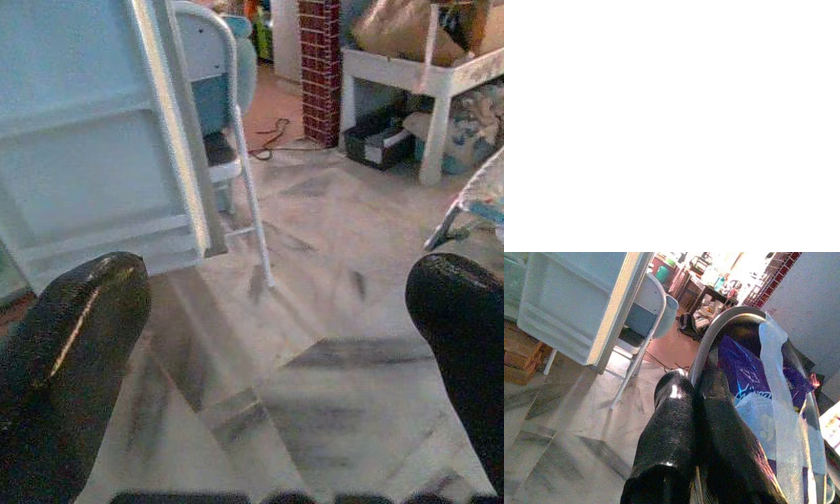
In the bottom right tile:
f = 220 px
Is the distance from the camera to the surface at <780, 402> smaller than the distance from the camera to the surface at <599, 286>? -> Yes
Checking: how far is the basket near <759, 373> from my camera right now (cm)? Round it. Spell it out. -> Thirteen centimetres
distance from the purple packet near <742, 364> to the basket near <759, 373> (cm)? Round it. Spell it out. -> One centimetre
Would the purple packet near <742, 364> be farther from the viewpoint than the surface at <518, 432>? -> No
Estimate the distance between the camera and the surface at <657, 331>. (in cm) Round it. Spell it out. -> One hundred nine centimetres
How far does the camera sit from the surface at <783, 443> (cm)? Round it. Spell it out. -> Twelve centimetres
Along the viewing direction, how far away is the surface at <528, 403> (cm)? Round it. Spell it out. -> One hundred two centimetres
